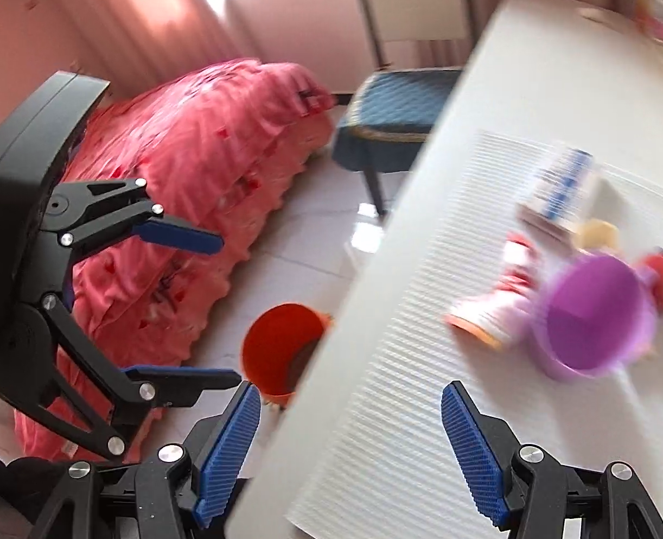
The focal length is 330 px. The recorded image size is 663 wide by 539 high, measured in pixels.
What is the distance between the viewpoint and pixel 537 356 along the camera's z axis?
0.19m

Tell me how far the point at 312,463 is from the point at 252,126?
105.7 centimetres

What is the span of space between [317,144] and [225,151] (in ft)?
1.66

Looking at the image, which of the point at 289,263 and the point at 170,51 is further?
the point at 170,51

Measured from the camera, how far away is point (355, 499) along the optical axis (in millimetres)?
184

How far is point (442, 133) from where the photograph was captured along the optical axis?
0.34m

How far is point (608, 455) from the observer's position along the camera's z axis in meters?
0.14

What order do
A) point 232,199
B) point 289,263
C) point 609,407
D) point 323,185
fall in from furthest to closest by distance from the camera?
point 323,185, point 289,263, point 232,199, point 609,407

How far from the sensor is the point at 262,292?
1.20 m

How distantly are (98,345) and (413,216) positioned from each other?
0.91m

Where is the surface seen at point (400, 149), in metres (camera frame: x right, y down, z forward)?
(0.187, -0.335, 0.873)

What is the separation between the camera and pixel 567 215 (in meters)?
0.22

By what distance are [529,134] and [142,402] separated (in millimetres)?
402

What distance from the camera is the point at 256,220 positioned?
1220 millimetres

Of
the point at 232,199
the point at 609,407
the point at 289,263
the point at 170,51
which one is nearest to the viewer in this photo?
the point at 609,407

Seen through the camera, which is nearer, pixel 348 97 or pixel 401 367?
pixel 401 367

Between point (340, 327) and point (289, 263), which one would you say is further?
point (289, 263)

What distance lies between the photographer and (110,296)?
776 mm

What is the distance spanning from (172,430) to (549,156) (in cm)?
129.7

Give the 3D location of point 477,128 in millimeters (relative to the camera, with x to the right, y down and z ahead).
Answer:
(159, -161, 326)

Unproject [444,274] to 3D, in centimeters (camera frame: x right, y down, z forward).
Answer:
(8.7, 0.3, 25.0)

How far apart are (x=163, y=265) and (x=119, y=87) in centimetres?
206.7

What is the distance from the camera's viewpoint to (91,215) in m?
0.15
